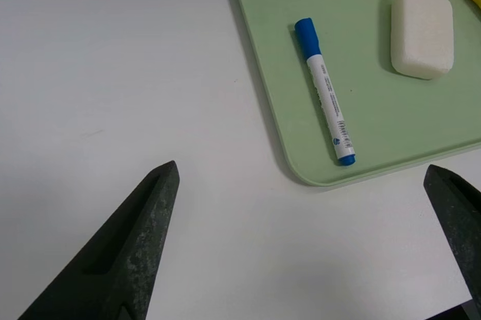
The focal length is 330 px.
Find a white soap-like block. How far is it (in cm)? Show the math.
Pixel: (422, 13)
Endpoints: (391, 37), (453, 37)
Apparent size = 453 − 391 = 62 px
Real size ≈ 6.4 cm
Depth = focal length × real size / apparent size = 330 × 6.4 / 62 = 34.1 cm
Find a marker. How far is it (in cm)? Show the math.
Pixel: (308, 39)
Endpoints: (301, 19), (349, 165)
Apparent size = √((349 − 301)² + (165 − 19)²) = 154 px
Real size ≈ 14.5 cm
Depth = focal length × real size / apparent size = 330 × 14.5 / 154 = 31.1 cm
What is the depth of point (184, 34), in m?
0.301
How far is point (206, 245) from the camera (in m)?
0.272
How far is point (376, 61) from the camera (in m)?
0.340
